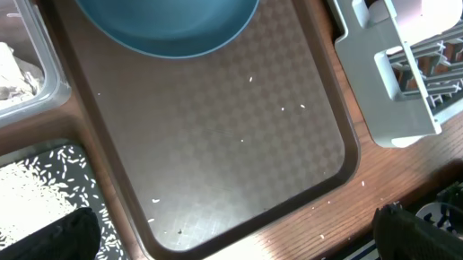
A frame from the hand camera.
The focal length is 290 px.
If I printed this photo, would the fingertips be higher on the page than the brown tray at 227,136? no
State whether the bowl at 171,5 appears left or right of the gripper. left
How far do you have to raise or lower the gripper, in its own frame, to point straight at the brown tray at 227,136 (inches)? down: 4.1 in
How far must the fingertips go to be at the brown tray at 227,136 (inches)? roughly 10.3 in
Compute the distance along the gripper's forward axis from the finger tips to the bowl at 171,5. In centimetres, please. roughly 29.5 cm
